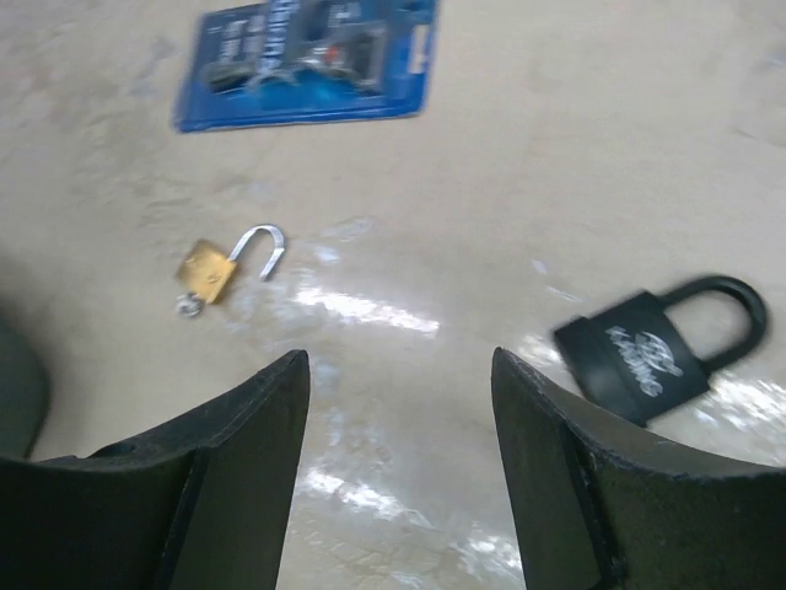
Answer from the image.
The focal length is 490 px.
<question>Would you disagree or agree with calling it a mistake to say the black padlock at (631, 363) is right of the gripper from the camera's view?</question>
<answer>Disagree</answer>
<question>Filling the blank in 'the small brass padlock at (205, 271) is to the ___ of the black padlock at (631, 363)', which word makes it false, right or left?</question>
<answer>Right</answer>
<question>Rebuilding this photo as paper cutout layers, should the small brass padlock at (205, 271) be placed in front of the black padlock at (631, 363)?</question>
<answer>No</answer>
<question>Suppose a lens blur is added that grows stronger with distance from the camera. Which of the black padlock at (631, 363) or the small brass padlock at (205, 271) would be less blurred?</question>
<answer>The black padlock</answer>
